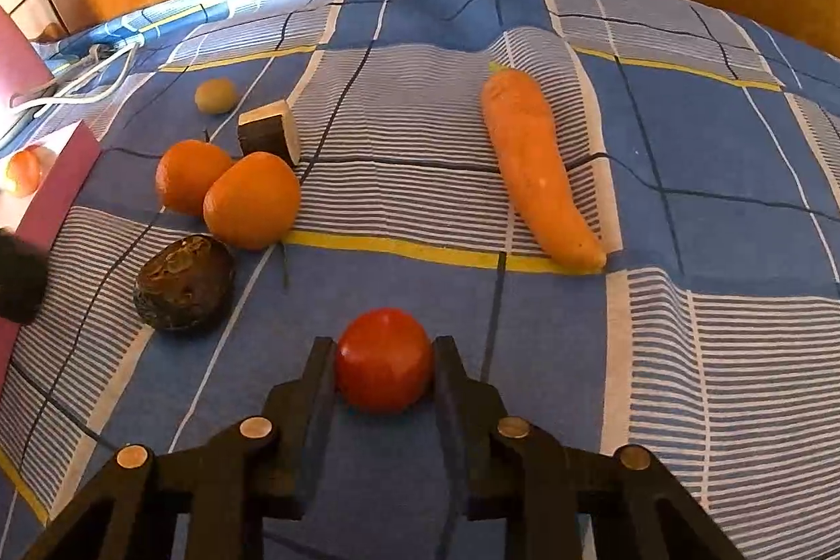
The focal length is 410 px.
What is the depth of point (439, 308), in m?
0.14
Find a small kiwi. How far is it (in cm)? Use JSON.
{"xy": [216, 96], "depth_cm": 24.1}
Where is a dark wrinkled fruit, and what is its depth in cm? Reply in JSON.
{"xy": [185, 284], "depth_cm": 13.9}
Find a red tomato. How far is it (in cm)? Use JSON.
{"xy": [384, 360], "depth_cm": 10.8}
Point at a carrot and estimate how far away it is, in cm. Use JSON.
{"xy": [537, 167], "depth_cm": 14.6}
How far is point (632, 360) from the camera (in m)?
0.10
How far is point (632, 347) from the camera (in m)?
0.11
